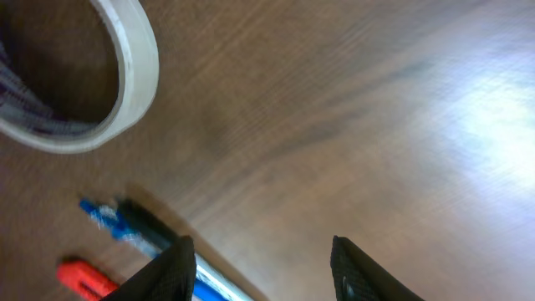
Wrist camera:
Prompt: How far left or right should I steer the arm to line up with the white tape roll? Reply in plain English.
Response: The side-to-side move that centers the gripper on the white tape roll is 12.2 centimetres left.

Prompt: what's the forward distance to the white tape roll from the fingertips along the approach axis
Reply in plain English.
Response: The approach-axis offset between the TCP and the white tape roll is 5.9 centimetres.

